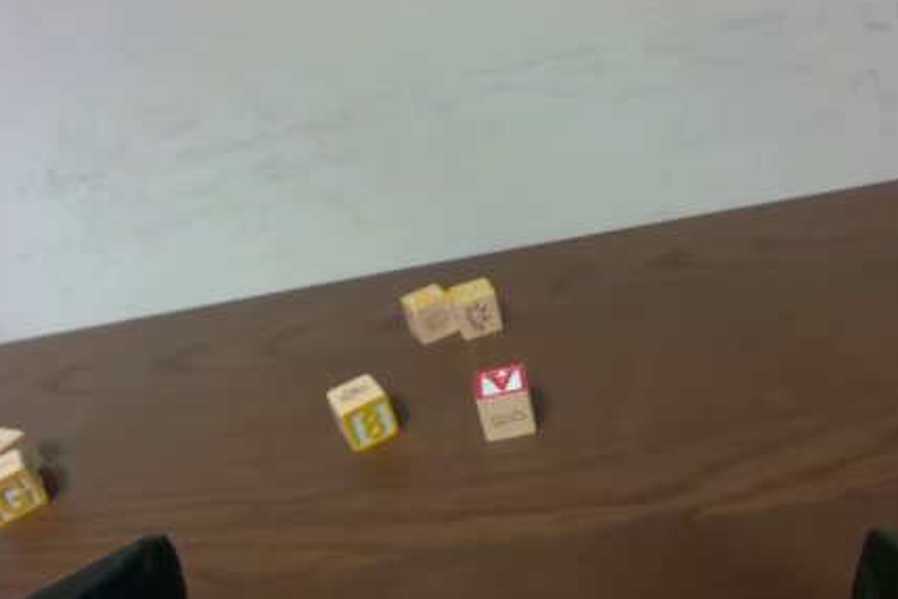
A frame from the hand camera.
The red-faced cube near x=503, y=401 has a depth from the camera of 37 centimeters.
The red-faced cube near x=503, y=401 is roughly 3 centimeters across.
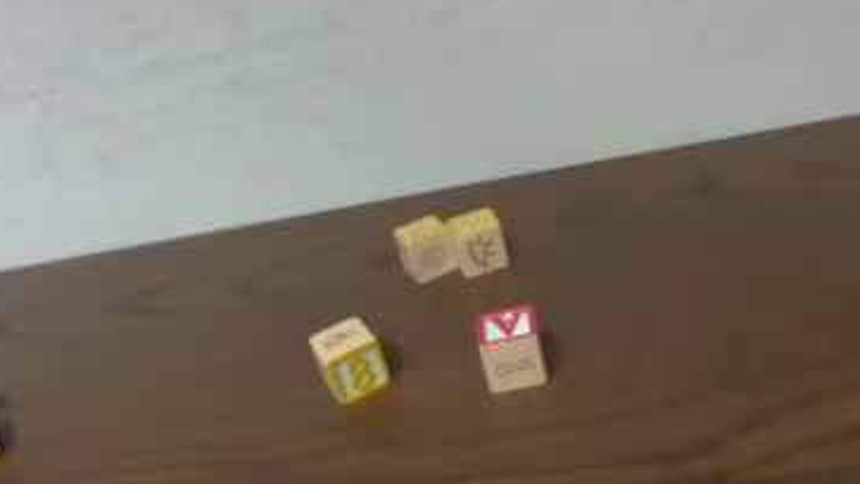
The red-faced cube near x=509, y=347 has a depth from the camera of 37 centimeters.
